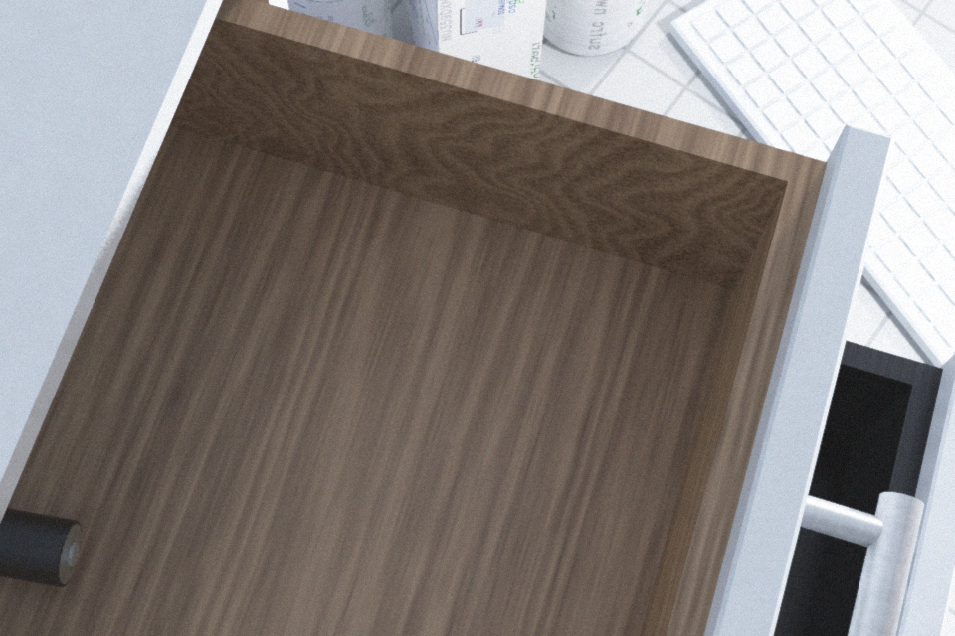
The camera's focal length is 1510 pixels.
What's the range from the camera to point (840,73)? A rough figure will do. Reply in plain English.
Looks like 0.96m.
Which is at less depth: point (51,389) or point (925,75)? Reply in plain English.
Pretty sure it's point (51,389).
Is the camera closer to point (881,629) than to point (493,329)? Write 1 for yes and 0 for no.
1
